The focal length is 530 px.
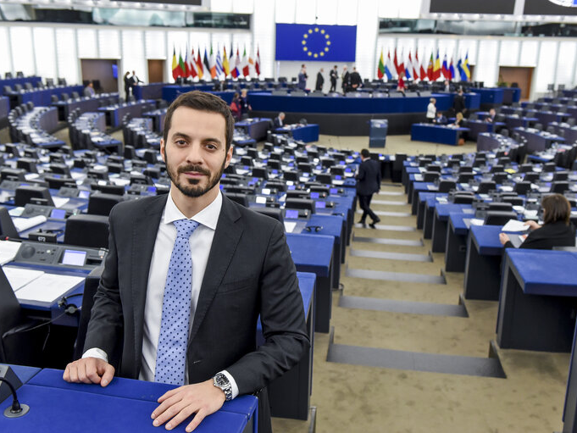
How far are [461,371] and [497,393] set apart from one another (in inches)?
17.3

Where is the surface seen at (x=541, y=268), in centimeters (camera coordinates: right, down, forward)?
(167, 34, 347)

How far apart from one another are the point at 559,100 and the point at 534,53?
8030mm

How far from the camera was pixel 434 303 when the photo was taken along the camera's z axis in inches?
228

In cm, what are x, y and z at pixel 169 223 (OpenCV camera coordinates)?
(-37, 2, 165)

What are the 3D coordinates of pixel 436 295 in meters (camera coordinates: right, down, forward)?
(1.71, 0.91, 6.09)

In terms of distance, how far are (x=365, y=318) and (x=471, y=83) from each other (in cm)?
2300

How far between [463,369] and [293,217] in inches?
90.0

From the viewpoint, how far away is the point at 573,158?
14.2m

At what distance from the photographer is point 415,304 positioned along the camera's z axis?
19.0 feet

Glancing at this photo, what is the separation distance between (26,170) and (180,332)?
7439 millimetres

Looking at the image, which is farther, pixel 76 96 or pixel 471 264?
pixel 76 96

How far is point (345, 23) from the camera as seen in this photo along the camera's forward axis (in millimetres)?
28300

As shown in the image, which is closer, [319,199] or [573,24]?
[319,199]

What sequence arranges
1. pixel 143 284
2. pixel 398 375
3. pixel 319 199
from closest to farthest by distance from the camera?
1. pixel 143 284
2. pixel 398 375
3. pixel 319 199

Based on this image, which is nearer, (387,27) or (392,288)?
(392,288)

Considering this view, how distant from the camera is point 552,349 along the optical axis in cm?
412

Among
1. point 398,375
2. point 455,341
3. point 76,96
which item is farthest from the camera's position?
point 76,96

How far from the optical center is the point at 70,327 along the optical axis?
3.47 m

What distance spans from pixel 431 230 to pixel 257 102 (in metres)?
12.7

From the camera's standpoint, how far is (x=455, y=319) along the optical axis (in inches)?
203

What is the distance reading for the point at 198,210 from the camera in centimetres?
163

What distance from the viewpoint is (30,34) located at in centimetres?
2337
